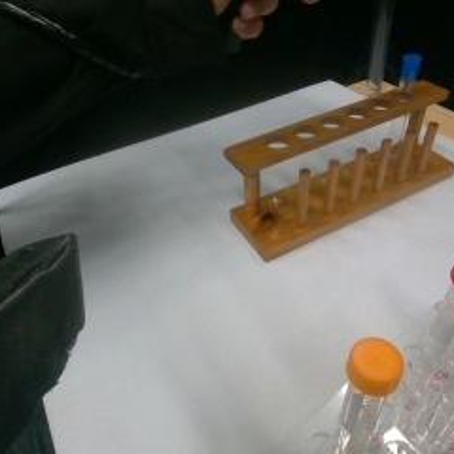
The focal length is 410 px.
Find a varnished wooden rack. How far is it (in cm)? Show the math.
Position in the image: (282, 218)
Edge pixels: (234, 208), (433, 136)
Size in the image = √((433 − 234)² + (208 − 136)²) = 212 px
Real size ≈ 20.4 cm
Distance from the camera = focal length × real size / size in the image = 410 × 20.4 / 212 = 39.5 cm
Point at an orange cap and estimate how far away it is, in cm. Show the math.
Position in the image: (375, 364)
Edge pixels: (368, 394), (381, 339)
Size in the image = √((381 − 368)² + (394 − 339)²) = 57 px
Real size ≈ 2.2 cm
Distance from the camera = focal length × real size / size in the image = 410 × 2.2 / 57 = 15.8 cm
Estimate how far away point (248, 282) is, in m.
0.350
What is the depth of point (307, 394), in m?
0.275
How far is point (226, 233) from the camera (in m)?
0.399
